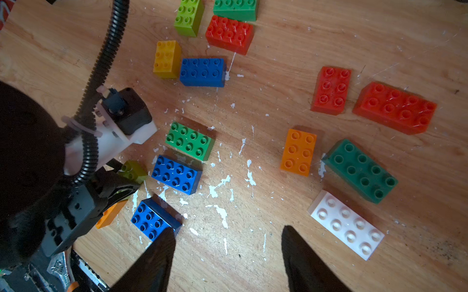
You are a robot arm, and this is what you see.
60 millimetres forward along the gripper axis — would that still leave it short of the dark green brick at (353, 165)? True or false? True.
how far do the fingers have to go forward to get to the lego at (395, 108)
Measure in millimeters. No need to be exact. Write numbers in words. One hundred fifteen millimetres.
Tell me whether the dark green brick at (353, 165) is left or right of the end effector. Right.
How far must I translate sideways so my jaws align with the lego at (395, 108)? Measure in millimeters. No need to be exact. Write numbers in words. One hundred eighty-one millimetres right.
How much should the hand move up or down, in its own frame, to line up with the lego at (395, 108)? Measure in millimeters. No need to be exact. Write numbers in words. Thirty-nine millimetres up.
